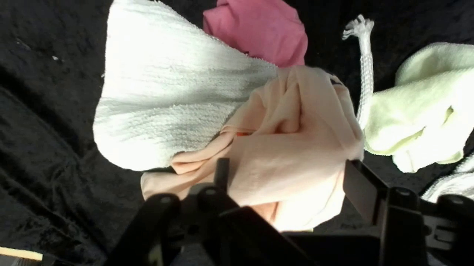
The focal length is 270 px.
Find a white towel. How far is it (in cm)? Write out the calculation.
Location: (180, 79)
Edge pixels: (122, 167), (199, 29)
Apparent size = sqrt((199 - 122)**2 + (167 - 29)**2) = 158 px
True size ~ 14.0 cm
Depth = focal length * true size / apparent size = 270 * 14.0 / 158 = 23.9 cm
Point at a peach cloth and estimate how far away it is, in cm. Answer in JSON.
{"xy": [297, 116], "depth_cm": 18.9}
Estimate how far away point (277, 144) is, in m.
0.177
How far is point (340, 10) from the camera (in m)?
0.287
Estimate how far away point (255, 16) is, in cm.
25.1
